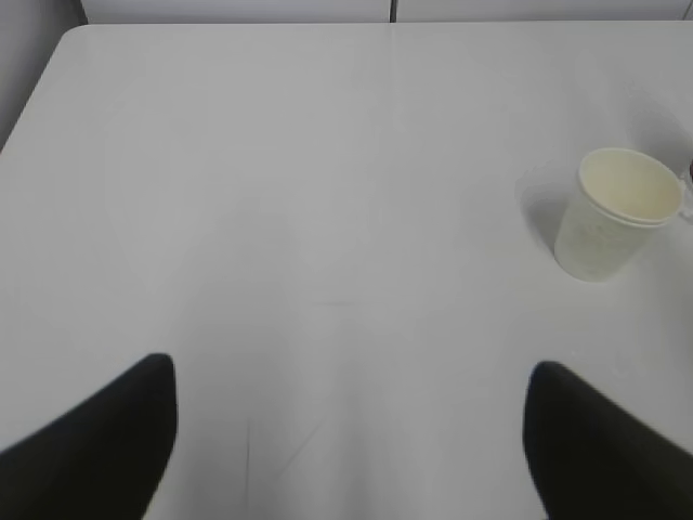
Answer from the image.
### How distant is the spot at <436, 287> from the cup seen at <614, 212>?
13.8 centimeters

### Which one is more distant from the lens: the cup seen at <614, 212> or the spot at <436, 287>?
the spot at <436, 287>

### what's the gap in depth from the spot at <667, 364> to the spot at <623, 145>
15.7 centimeters

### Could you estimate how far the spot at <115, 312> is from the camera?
40.4 centimeters

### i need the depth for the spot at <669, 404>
36.4 centimeters

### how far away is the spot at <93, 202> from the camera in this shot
47.8 centimeters

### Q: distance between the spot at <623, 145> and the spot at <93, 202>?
51.2 centimeters

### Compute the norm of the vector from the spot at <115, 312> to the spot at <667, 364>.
40.6 centimeters

